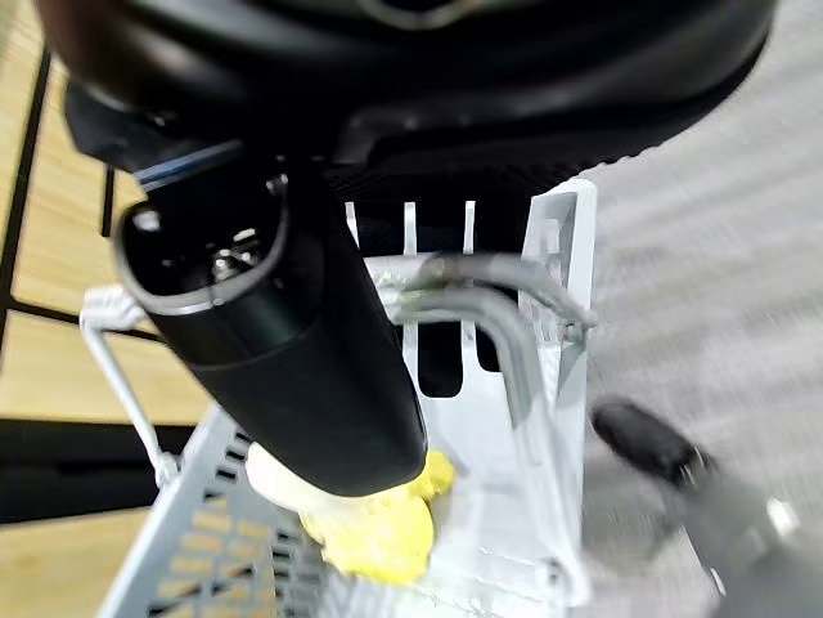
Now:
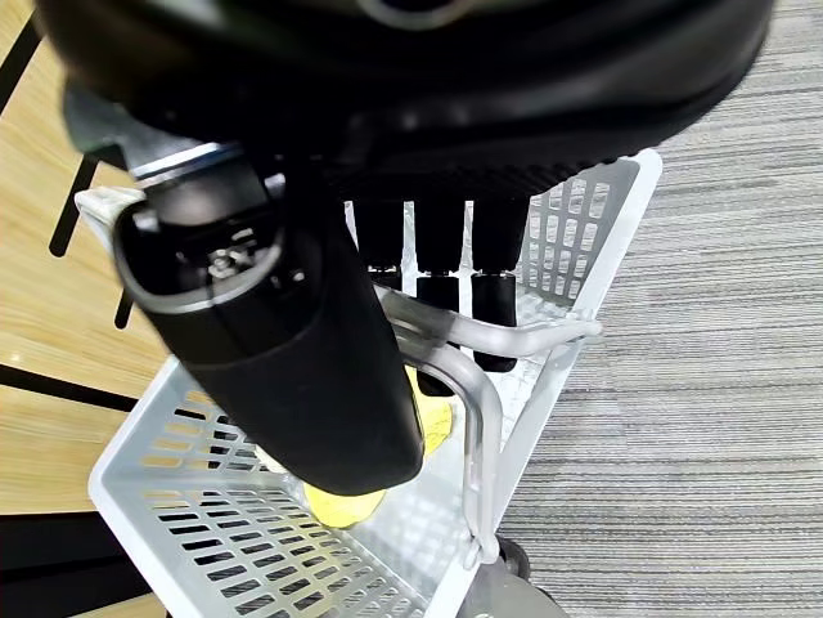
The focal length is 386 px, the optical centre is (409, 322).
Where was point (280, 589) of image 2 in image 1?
hidden
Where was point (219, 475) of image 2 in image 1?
hidden
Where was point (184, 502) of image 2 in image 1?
hidden
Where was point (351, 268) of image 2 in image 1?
on the gripper
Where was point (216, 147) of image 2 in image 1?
on the gripper
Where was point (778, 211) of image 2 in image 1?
hidden
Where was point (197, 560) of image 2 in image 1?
hidden
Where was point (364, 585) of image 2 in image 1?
hidden
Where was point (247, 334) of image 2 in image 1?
on the gripper
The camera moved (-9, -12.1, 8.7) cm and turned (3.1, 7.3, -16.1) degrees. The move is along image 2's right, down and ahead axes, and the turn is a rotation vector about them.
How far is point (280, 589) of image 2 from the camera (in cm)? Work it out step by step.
Match in image 1: hidden, so can't triangulate
Depth ≈ 27.1 cm
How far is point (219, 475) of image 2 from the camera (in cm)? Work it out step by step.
Match in image 1: hidden, so can't triangulate
Depth ≈ 35.4 cm
